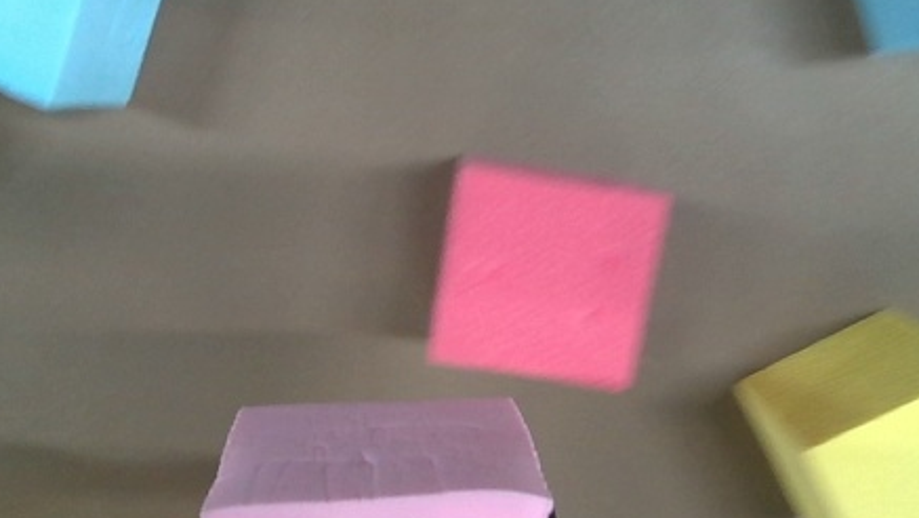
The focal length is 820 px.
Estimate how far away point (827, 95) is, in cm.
28.4
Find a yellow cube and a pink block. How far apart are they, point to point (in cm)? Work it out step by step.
Yellow cube: at (894, 432), depth: about 24.2 cm
Pink block: at (552, 255), depth: about 23.6 cm
Gap in the image plane: about 11.7 cm
Depth gap = 24.2 - 23.6 = 0.6 cm
Total distance = sqrt(gap in the image plane^2 + depth gap^2) = sqrt(11.7^2 + 0.6^2) = 11.7 cm
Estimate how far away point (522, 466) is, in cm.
14.6
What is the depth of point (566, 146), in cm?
28.8
